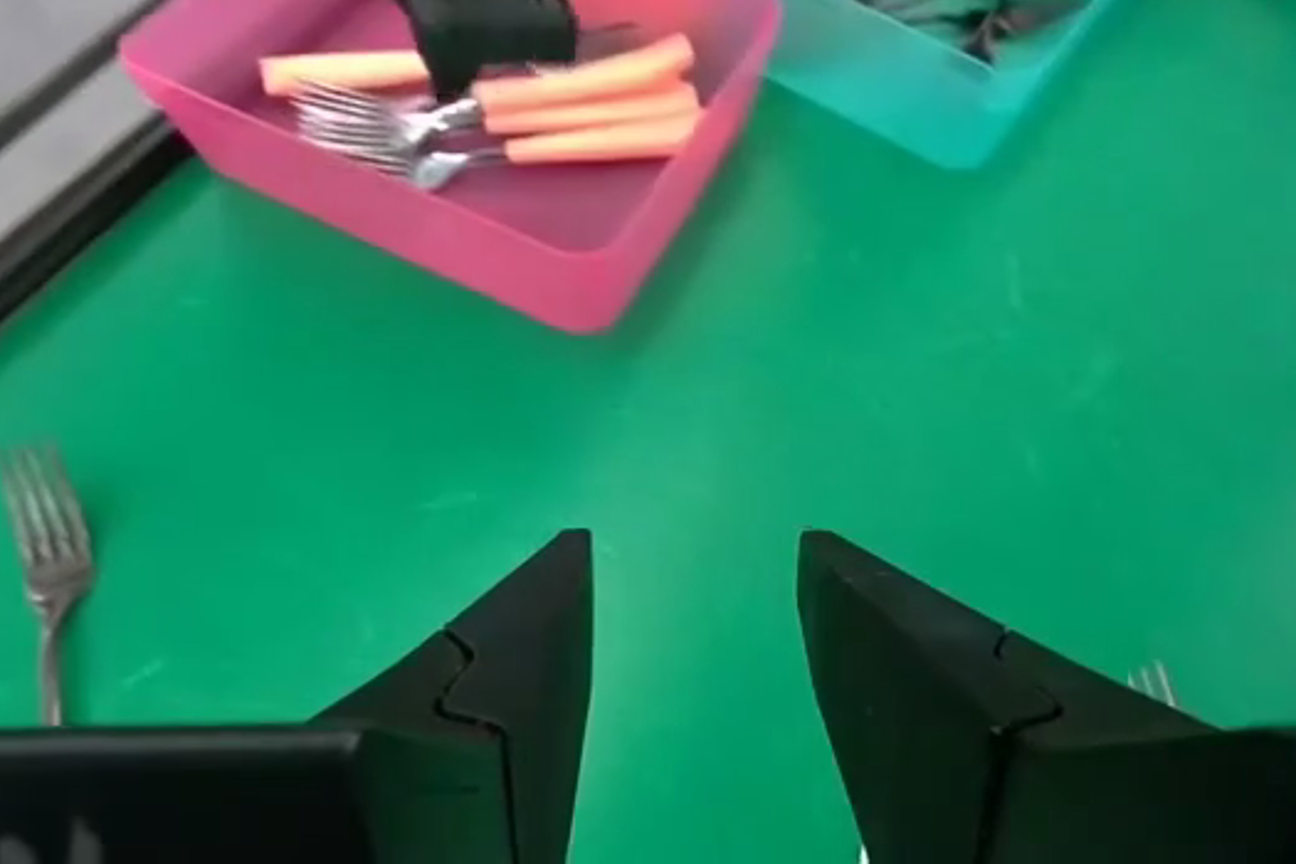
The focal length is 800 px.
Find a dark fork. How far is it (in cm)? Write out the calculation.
Location: (40, 497)
Edges: (28, 588), (91, 577)
Span in pixels = √((91 − 28)² + (588 − 577)²) = 64 px
Actual span ≈ 2.4 cm
Depth = focal length × actual span ÷ span in pixels = 800 × 2.4 ÷ 64 = 30.0 cm
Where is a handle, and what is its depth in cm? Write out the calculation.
Location: (628, 72)
Edges: (483, 105), (692, 54)
Span in pixels = √((692 − 483)² + (105 − 54)²) = 215 px
Actual span ≈ 11.0 cm
Depth = focal length × actual span ÷ span in pixels = 800 × 11.0 ÷ 215 = 40.9 cm
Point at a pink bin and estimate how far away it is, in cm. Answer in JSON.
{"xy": [591, 208], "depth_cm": 39.7}
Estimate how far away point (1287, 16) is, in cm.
46.2
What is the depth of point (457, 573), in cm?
31.3
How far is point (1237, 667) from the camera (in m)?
0.295
